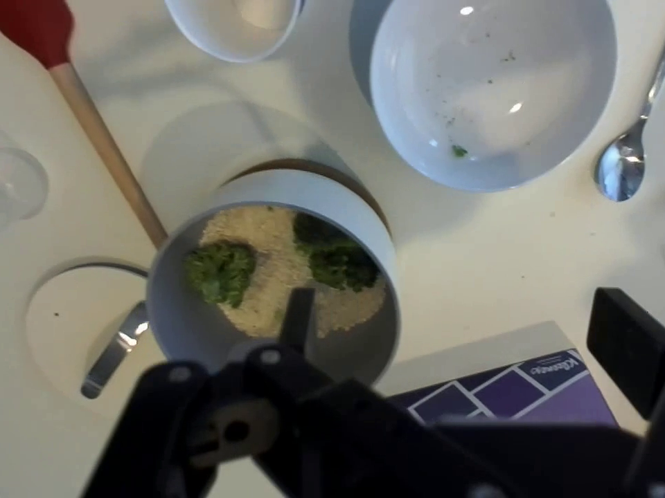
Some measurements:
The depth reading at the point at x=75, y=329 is 55.7 cm.
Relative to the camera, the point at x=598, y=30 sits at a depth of 35.6 cm.
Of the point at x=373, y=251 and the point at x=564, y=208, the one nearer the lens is the point at x=373, y=251.
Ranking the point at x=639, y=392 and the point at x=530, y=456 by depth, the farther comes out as the point at x=639, y=392.
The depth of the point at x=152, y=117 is 46.3 cm.
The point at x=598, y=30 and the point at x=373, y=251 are 22.6 cm apart.
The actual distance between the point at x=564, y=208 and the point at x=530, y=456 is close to 42.1 cm.
